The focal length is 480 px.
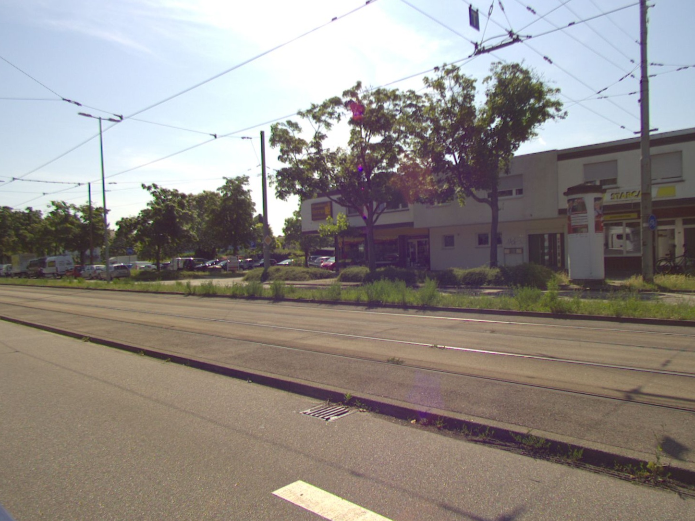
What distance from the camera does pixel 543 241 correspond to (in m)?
29.8

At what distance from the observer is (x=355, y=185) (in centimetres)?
2623

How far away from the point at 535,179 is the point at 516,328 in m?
20.9

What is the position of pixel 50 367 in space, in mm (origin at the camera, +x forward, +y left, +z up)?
(7727, 4680, -1634)

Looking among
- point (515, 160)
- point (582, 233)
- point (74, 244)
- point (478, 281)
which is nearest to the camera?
point (582, 233)

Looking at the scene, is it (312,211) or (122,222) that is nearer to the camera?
(312,211)

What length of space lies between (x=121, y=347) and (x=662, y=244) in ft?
95.8

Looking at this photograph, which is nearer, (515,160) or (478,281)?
(478,281)

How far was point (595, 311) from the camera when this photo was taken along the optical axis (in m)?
9.90

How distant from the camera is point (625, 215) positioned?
86.4 feet

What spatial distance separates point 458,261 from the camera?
1323 inches

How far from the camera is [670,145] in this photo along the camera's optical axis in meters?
23.2

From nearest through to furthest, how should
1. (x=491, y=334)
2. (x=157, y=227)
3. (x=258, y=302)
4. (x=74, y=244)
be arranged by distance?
(x=491, y=334) → (x=258, y=302) → (x=157, y=227) → (x=74, y=244)

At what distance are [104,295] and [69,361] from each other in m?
18.4

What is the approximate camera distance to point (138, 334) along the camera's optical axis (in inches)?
412

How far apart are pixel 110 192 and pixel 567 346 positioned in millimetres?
31585

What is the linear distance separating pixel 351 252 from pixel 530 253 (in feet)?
55.4

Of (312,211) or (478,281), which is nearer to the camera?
(478,281)

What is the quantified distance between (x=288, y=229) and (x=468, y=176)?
48.2 metres

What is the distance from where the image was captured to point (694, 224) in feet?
81.7

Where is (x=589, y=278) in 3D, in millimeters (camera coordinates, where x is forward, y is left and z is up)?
(19490, -10028, -720)

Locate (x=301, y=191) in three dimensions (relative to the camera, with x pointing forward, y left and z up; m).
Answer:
(29.96, 2.85, 4.19)

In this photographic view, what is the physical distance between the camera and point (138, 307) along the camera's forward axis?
17393 millimetres
